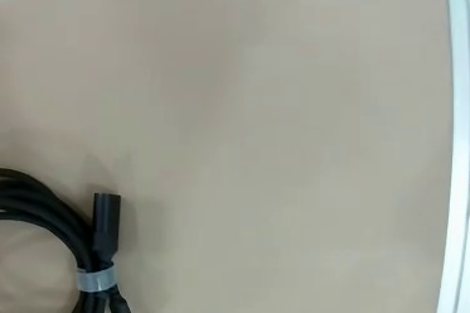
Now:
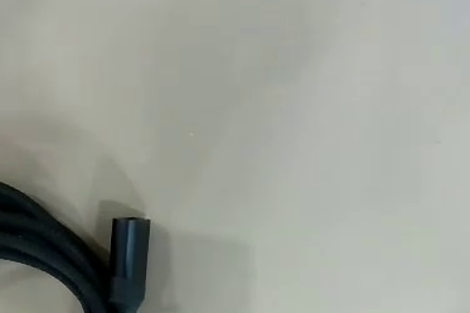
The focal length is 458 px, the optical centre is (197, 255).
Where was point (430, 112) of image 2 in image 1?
[325, 110]
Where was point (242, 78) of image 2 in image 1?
[180, 96]
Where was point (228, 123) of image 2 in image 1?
[172, 127]
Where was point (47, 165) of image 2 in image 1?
[50, 160]
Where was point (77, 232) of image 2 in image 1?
[71, 206]
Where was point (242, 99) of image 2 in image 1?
[181, 110]
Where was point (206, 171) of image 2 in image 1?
[158, 161]
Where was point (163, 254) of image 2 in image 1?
[131, 220]
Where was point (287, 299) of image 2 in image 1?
[225, 254]
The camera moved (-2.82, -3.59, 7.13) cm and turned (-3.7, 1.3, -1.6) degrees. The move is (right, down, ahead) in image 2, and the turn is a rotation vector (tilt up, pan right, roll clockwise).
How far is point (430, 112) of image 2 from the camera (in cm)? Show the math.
Match in image 1: (325, 110)
Lens distortion: too large to triangulate
Depth ≈ 17.0 cm
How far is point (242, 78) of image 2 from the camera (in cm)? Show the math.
Match in image 1: (180, 96)
Lens distortion: too large to triangulate
Depth ≈ 15.9 cm
